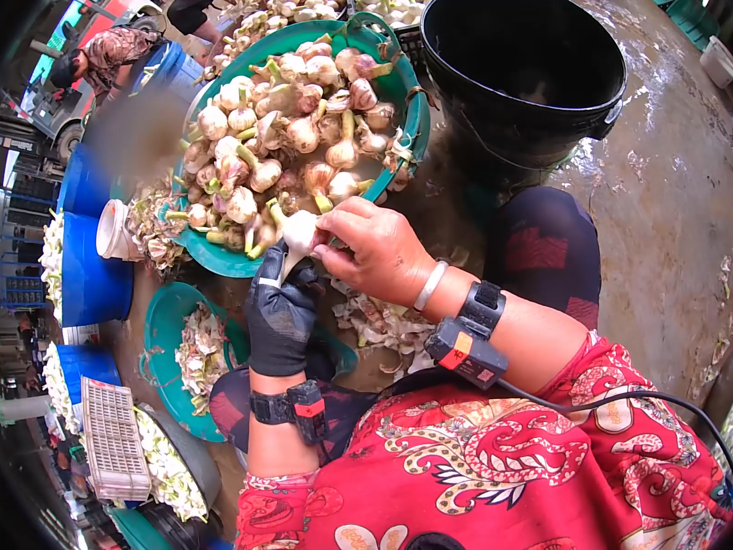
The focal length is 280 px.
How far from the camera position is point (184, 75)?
30.98 inches

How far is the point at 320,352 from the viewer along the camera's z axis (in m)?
0.60

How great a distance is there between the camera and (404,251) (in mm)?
233

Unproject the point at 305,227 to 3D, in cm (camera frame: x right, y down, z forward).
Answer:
(-6.2, -4.7, 27.8)

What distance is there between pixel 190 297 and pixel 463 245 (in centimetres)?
90.6

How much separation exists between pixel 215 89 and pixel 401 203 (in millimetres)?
578

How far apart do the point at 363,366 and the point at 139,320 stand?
1.28 metres

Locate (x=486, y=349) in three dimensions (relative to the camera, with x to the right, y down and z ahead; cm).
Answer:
(9.6, 6.1, 20.6)

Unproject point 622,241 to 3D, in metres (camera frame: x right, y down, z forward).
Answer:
(0.698, -0.085, 0.527)

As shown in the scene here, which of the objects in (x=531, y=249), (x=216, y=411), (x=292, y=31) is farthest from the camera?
(x=292, y=31)

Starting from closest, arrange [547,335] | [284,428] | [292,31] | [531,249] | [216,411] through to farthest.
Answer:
[547,335] < [531,249] < [284,428] < [216,411] < [292,31]

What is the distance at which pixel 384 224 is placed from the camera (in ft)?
0.76

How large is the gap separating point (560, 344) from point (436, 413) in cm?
13.1

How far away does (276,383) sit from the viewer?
0.922 ft

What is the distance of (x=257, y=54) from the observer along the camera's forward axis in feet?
1.50

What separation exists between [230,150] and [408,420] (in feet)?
1.57

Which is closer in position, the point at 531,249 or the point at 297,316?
the point at 531,249

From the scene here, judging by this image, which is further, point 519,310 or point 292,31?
point 292,31

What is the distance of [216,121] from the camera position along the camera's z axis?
0.39m

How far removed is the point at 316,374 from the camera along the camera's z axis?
1.870 ft

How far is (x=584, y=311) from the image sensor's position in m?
0.23

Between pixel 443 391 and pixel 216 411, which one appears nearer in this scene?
pixel 443 391

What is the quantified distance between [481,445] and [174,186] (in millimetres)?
705
